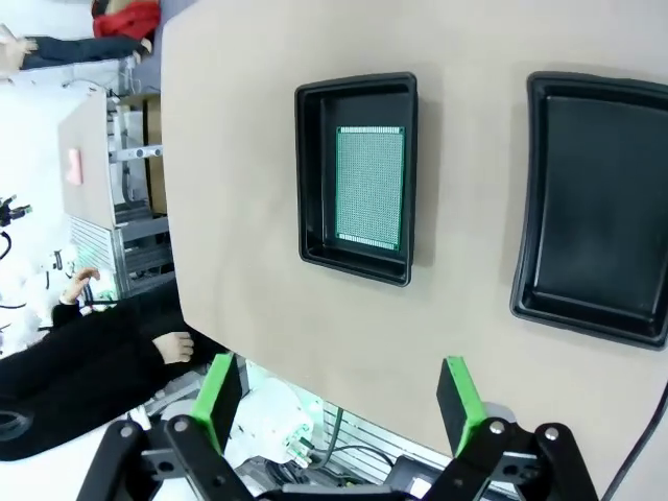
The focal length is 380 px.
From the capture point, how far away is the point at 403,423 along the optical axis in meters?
0.413

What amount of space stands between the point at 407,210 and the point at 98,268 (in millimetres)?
1814

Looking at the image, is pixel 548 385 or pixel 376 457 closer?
pixel 548 385

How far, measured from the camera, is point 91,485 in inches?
2.61

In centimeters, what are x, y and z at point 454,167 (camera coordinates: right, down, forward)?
(10.5, -8.1, 30.7)

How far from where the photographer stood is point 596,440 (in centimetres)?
26.4

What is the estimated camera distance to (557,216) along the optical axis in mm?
257

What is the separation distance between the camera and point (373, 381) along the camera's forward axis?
42.9 centimetres

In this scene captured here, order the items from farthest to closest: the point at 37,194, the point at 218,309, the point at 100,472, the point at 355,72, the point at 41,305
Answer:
the point at 37,194 > the point at 41,305 > the point at 218,309 > the point at 355,72 > the point at 100,472

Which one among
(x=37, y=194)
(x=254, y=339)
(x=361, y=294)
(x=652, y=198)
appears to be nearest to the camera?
(x=652, y=198)

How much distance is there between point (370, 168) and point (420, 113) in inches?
2.99

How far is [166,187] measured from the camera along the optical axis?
641 millimetres

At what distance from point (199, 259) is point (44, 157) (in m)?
2.641

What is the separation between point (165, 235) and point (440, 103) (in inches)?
82.56

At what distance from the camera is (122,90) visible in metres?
2.540

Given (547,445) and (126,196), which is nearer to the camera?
(547,445)

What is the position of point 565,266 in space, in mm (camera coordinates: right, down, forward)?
(187, 5, 262)

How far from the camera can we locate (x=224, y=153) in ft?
1.654

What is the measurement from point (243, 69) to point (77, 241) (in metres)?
2.007

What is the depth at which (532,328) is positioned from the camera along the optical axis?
29.3 centimetres

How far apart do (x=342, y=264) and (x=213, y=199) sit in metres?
0.274

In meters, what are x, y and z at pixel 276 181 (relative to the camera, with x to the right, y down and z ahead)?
(-0.072, -0.099, 0.452)

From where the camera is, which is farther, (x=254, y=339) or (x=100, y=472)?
(x=254, y=339)
